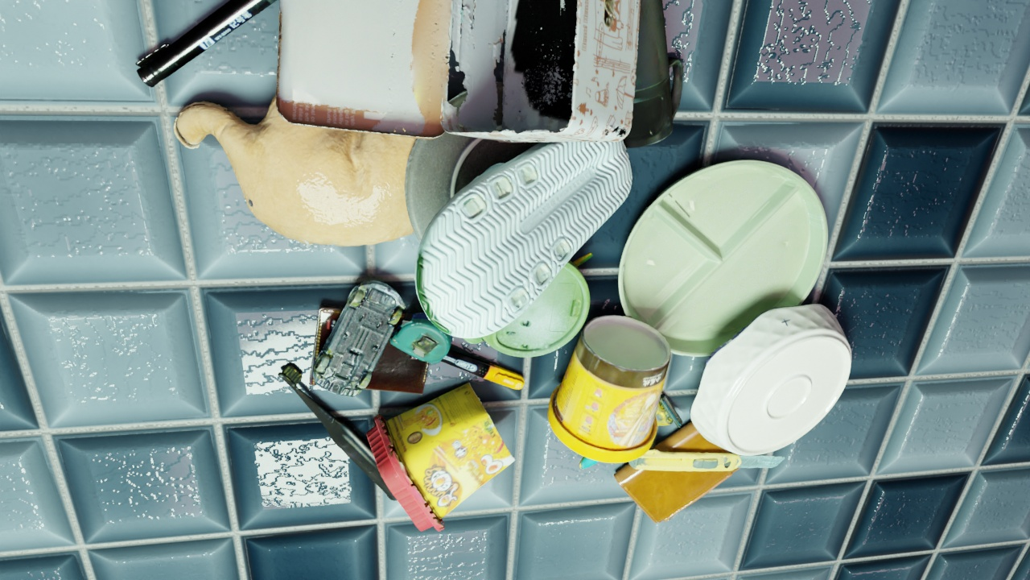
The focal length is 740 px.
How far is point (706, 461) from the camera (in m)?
0.89
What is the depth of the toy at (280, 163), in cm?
63.4
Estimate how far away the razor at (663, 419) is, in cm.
88.0
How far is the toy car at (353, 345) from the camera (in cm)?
72.7
